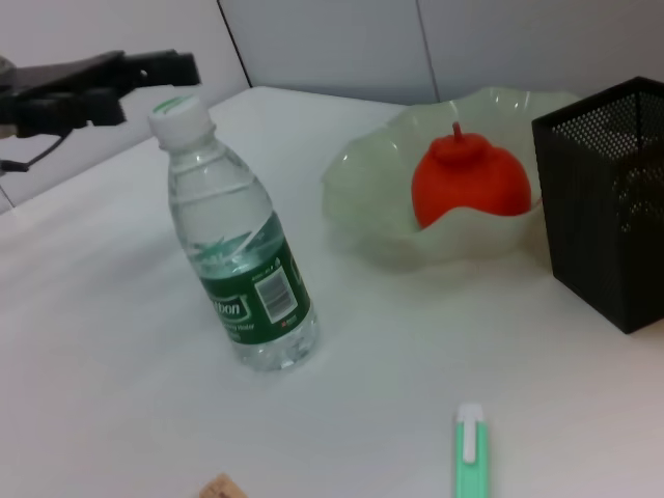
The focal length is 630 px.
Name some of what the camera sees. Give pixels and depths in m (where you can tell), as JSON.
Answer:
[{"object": "green art knife", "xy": [469, 457], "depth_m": 0.300}, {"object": "orange", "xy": [472, 182], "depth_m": 0.432}, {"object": "clear bottle", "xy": [233, 270]}, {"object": "glass fruit plate", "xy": [363, 208]}, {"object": "black mesh pen holder", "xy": [612, 218]}]

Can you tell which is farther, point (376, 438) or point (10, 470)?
point (10, 470)

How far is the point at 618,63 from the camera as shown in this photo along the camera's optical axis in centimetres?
54.7

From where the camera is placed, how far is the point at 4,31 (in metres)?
0.790

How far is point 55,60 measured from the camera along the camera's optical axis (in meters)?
0.836

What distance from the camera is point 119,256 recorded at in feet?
2.027

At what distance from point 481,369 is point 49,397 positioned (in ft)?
1.016

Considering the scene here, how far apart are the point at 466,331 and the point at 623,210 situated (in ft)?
0.390

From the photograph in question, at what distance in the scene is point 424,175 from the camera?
0.456 m

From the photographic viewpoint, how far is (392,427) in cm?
33.9

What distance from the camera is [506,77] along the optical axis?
644 millimetres

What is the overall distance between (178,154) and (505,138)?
1.017 feet

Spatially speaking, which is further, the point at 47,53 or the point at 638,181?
the point at 47,53

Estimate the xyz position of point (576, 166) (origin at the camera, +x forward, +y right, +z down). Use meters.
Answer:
(0.322, 0.121, -0.043)

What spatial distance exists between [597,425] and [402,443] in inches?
3.76

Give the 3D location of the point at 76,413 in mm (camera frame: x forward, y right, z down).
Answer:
(435, -180, 112)

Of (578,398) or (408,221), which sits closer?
(578,398)

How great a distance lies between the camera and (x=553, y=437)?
0.306 metres
